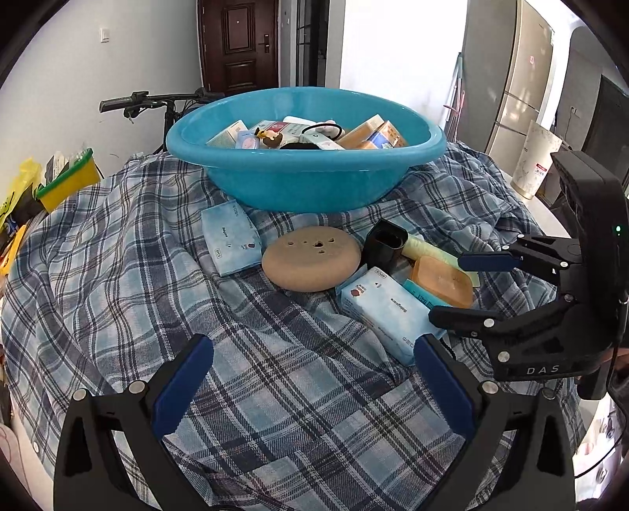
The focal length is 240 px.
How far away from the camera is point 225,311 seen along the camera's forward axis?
6.71 inches

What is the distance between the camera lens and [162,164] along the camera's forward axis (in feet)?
1.030

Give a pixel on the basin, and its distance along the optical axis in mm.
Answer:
(306, 185), 197 mm

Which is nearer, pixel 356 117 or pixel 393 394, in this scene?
pixel 393 394

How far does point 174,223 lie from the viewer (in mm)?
254

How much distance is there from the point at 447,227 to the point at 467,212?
0.060 meters

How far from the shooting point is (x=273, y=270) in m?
0.186

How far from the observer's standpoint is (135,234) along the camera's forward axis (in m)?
0.203

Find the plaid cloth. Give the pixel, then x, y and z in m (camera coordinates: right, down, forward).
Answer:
[274,393], at (-0.026, 0.085, 0.143)

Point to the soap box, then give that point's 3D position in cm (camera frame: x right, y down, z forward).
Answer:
[442, 281], at (11.0, 1.4, 18.6)

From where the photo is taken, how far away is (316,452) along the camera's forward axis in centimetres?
11.7

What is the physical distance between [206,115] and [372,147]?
0.818ft

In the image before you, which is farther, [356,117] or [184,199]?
[356,117]

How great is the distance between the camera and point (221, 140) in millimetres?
283

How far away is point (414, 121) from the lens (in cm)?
28.5

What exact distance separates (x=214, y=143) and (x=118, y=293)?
0.763 feet

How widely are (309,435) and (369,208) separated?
0.741 feet

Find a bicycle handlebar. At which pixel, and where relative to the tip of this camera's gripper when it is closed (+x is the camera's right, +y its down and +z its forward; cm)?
(157, 100), offset (-46.8, -52.6, 34.8)

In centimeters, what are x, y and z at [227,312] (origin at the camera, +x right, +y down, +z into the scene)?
(-6.4, 3.4, 16.8)

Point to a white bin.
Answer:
(537, 161)

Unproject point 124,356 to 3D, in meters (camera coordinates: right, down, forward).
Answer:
(-0.150, 0.073, 0.138)

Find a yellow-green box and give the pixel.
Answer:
[70,183]

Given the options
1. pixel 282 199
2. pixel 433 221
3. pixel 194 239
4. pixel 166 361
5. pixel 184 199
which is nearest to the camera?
pixel 166 361
